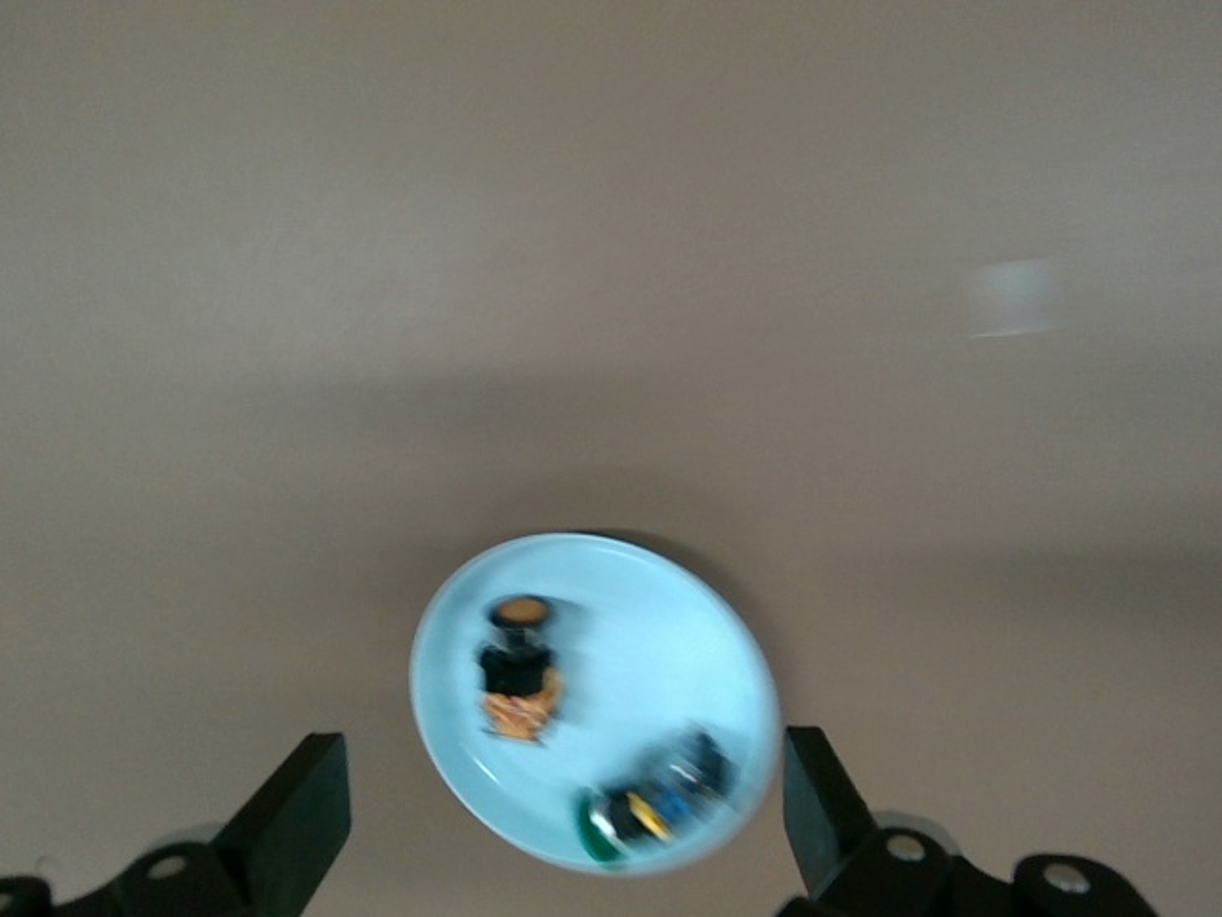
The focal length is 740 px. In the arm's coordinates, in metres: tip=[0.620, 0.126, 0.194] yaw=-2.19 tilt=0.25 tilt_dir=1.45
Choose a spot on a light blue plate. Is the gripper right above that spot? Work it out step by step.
Light blue plate: at (655, 658)
Going straight down, the gripper lands at: (687, 510)
Error right in the picture ≈ -0.016 m
Error up in the picture ≈ -0.076 m
Picture right, in the arm's axes = (cos(yaw), sin(yaw)) = (cos(-2.19), sin(-2.19)) = (-0.580, -0.814)
Picture up, in the arm's axes = (-sin(yaw), cos(yaw)) = (0.814, -0.580)
Move = error right · picture right + error up · picture up = -0.016 · (-0.580, -0.814) + (-0.076) · (0.814, -0.580) = (-0.053, 0.057) m
Goal = tip + move = (0.620, 0.126) + (-0.053, 0.057) = (0.567, 0.183) m
Distance to move = √((-0.053)² + 0.057²) = 0.078 m
Lined up (within 0.02 m)? 0.078 ≥ 0.02, so no
